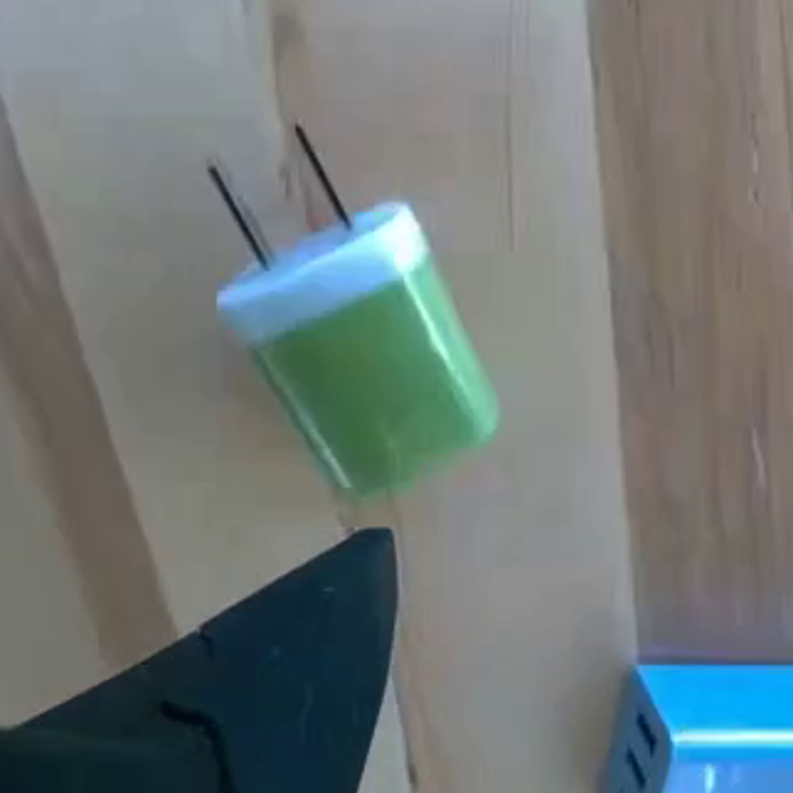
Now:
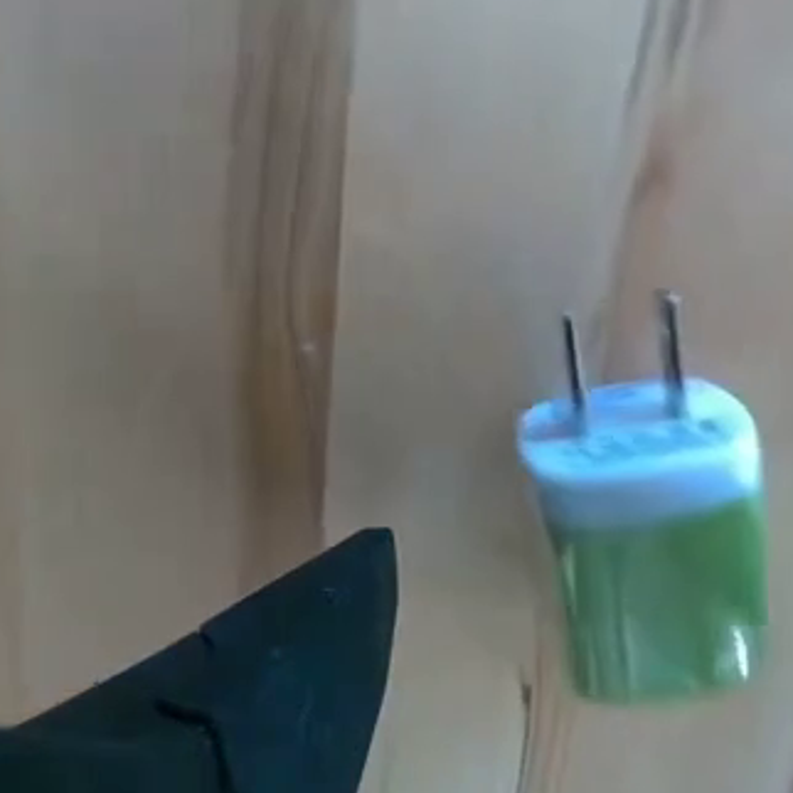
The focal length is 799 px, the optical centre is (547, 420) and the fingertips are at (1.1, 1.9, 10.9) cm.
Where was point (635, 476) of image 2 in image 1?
[300, 282]
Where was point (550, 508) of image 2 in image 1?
[239, 332]
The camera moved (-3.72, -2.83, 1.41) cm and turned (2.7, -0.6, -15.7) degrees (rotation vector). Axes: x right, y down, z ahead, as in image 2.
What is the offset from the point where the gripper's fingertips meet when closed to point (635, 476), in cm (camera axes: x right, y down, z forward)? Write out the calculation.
Match in image 1: (300, 282)
Lens distortion: small
With the camera's turn undone = (300, 282) rotated by (-2.7, 0.6, 15.7) degrees = (352, 261)
Disparity in x = 352 - 635 = -283 px
Pixels from centre = 352 - 547 = -195 px
Depth = (focal length × move right - pixels from centre × move ahead) / disparity = (799 × (-3.72) - (-195) × 1.41) / (-283) = (-2972.28 - (-274.95)) / (-283) = -2697.33 / (-283) = 9.5 cm
Right of the camera = (x - centre x) × depth / focal length = (635 - 547) × 9.5 / 799 = 1.0 cm
Down from the camera = (y - centre y) × depth / focal length = (476 - 420) × 9.5 / 799 = 0.7 cm
From the fingertips = (right, down, depth) - fingertips = (1.0, 0.7, 9.5) - (1.1, 1.9, 10.9) = (-0.1, -1.2, -1.4) cm
Would closing now pinch that exact spot? maybe
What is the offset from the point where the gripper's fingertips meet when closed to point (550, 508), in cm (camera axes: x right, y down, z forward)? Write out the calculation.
Match in image 1: (239, 332)
Lens distortion: small
With the camera's turn undone = (239, 332) rotated by (-2.7, 0.6, 15.7) degrees = (280, 292)
Disparity in x = 280 - 550 = -270 px
Pixels from centre = 280 - 547 = -267 px
Depth = (focal length × move right - pixels from centre × move ahead) / disparity = (799 × (-3.72) - (-267) × 1.41) / (-270) = (-2972.28 - (-376.47)) / (-270) = -2595.81 / (-270) = 9.6 cm
Right of the camera = (x - centre x) × depth / focal length = (550 - 547) × 9.6 / 799 = 0.0 cm
Down from the camera = (y - centre y) × depth / focal length = (508 - 420) × 9.6 / 799 = 1.1 cm
From the fingertips = (right, down, depth) - fingertips = (0.0, 1.1, 9.6) - (1.1, 1.9, 10.9) = (-1.1, -0.8, -1.3) cm
Would closing now pinch that exact spot? maybe
